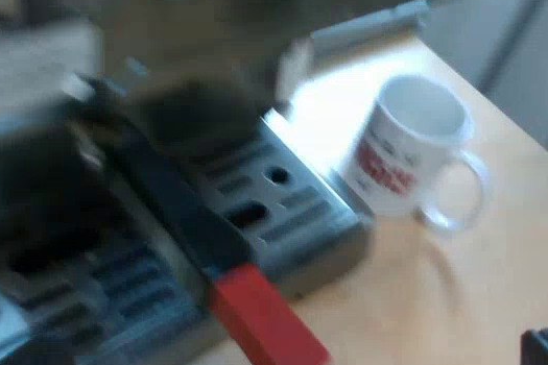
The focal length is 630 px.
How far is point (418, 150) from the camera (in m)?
0.43
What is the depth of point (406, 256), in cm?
50.2
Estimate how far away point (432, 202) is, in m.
0.55
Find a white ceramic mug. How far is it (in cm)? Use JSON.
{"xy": [398, 138], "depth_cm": 43.4}
